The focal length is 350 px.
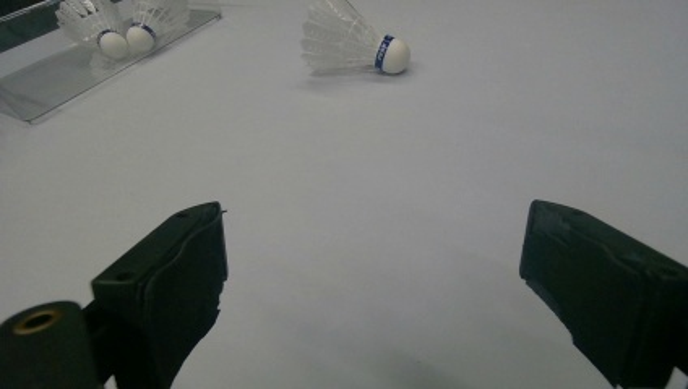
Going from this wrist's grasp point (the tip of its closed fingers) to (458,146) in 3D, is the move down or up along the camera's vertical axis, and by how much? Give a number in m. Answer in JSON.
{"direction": "up", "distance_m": 0.035}

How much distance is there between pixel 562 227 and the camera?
0.262 feet

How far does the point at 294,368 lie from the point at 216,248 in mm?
75

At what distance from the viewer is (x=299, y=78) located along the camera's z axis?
0.987 ft

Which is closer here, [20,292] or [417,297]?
[417,297]

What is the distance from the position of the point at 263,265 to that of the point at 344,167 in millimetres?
76

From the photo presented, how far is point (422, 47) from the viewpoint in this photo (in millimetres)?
310

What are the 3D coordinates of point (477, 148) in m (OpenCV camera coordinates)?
(0.080, -0.027, 0.209)

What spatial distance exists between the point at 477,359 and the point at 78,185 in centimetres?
26.6

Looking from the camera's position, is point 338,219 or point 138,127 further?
point 138,127

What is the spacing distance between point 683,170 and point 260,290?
0.22 metres

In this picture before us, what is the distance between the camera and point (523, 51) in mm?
281

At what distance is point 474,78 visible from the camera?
0.864 ft

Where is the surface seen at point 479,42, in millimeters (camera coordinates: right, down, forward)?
(117, -130, 302)

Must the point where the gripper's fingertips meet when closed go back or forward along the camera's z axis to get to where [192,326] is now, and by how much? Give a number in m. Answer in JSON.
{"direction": "back", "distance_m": 0.038}

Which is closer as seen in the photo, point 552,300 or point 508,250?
point 552,300

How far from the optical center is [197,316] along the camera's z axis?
0.249 ft

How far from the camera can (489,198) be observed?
7.12 inches

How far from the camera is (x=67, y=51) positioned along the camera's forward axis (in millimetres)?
442

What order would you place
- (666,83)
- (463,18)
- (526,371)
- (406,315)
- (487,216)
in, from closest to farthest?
(526,371) → (406,315) → (487,216) → (666,83) → (463,18)

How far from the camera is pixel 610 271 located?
6.7 cm

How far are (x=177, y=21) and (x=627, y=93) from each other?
44.6 centimetres

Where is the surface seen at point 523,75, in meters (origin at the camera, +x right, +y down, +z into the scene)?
(0.132, -0.087, 0.258)

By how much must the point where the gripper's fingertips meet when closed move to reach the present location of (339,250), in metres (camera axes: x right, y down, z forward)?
(-0.010, 0.021, 0.059)

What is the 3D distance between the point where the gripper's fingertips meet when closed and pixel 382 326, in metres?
0.06

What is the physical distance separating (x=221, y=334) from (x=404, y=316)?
0.08 m

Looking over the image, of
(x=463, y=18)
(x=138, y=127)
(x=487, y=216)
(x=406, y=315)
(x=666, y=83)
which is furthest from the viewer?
(x=463, y=18)
